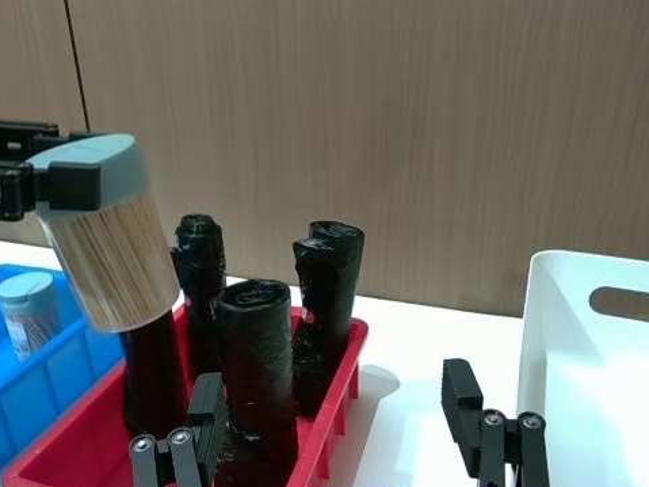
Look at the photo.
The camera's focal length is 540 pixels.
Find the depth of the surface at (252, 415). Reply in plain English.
35.5 cm from the camera.
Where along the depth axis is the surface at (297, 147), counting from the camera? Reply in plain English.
The depth is 61.2 cm.
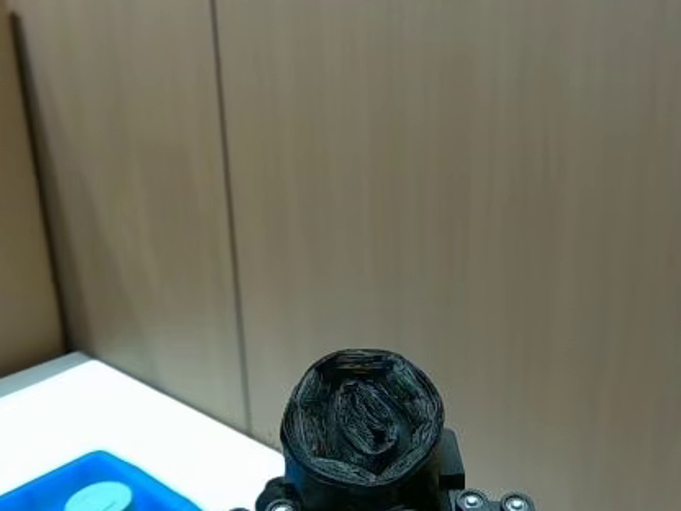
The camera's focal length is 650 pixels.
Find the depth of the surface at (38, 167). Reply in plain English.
90.8 cm from the camera.
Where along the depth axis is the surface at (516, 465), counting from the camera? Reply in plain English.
The depth is 50.0 cm.
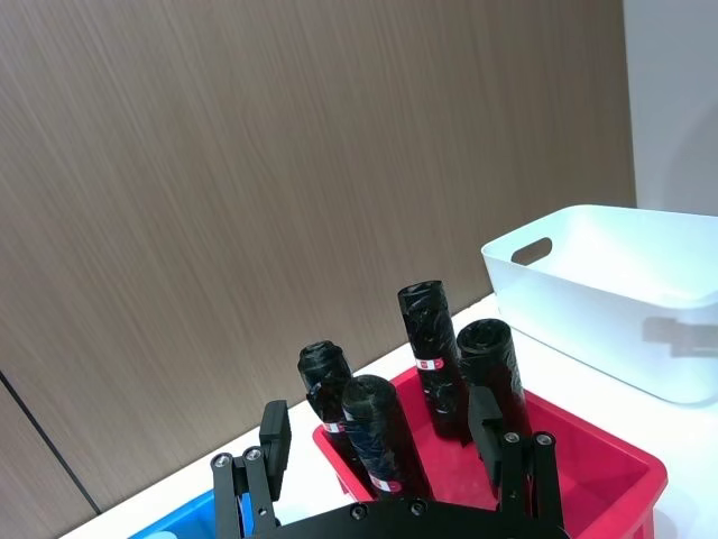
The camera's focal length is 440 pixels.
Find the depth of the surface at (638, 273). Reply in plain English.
60.6 cm from the camera.
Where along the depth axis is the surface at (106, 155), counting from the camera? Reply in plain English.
The depth is 45.5 cm.
